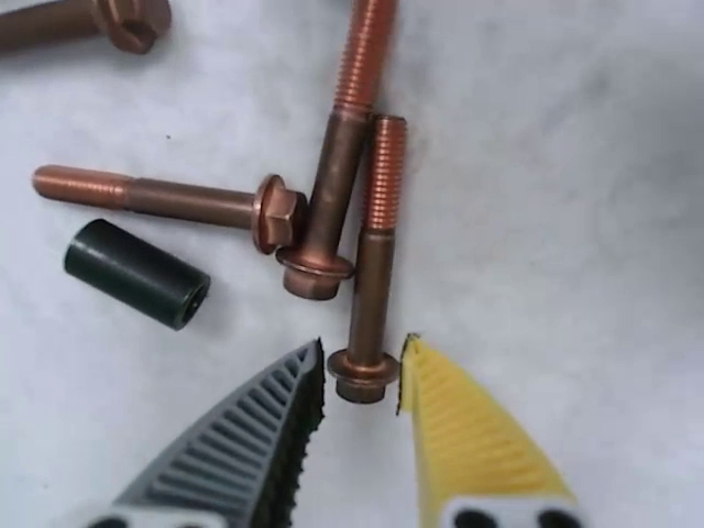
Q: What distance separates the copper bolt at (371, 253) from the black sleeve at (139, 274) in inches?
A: Roughly 2.6 inches.
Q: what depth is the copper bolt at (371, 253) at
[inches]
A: The camera is 5.3 inches from the copper bolt at (371, 253).
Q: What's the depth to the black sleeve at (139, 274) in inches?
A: Somewhere near 5.6 inches.
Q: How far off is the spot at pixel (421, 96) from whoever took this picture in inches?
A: 5.2 inches from the camera.
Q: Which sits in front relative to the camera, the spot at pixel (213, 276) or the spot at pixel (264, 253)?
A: Looks like the spot at pixel (264, 253).
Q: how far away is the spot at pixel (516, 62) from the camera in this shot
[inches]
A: I'd say 4.9 inches.
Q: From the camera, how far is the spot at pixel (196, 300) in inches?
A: Roughly 5.9 inches from the viewpoint.
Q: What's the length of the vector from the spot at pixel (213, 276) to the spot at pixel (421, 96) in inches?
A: 3.3 inches or so.
